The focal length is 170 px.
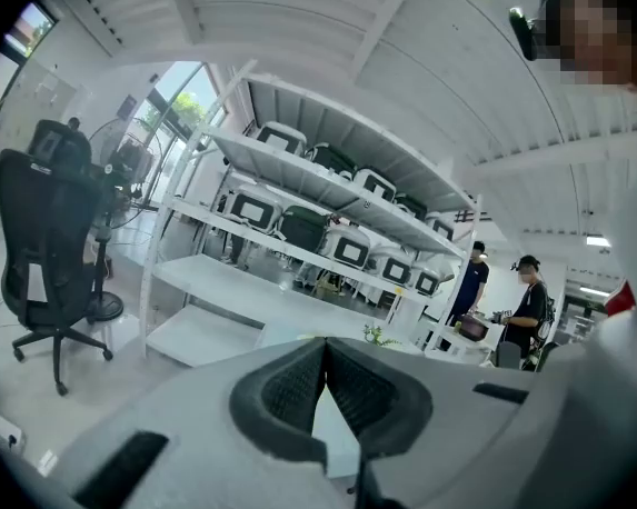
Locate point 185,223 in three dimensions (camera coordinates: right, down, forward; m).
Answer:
(-4.105, -0.939, 4.339)

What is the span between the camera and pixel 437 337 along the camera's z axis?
1.077 m

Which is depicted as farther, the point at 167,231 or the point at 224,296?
the point at 167,231

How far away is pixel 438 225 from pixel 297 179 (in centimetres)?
111.1

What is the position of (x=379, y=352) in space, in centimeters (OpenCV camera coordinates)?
(3.5, 5.7, 8.5)

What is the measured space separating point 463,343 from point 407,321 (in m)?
0.608

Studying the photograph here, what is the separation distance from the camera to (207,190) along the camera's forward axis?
4.741 meters

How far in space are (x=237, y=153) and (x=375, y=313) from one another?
142.05 inches

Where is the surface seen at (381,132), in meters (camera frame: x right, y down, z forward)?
(0.370, -0.721, 0.821)

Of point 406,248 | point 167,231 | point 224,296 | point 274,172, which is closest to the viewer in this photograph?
point 224,296

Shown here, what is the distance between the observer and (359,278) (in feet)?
2.908

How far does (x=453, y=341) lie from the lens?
1.275m

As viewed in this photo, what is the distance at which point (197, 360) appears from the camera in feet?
2.617

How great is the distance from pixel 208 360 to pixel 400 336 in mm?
1522

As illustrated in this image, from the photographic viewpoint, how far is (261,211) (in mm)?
924

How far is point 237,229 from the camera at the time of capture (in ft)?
2.452

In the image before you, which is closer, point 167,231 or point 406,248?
point 406,248

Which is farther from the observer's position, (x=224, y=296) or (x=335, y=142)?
(x=335, y=142)

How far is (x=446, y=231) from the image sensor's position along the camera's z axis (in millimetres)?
1144

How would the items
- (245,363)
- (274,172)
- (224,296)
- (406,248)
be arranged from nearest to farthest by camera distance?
(245,363) < (224,296) < (274,172) < (406,248)

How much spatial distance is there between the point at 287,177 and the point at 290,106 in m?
0.486

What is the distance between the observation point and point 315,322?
0.967 m

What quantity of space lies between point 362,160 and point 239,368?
1.487 meters
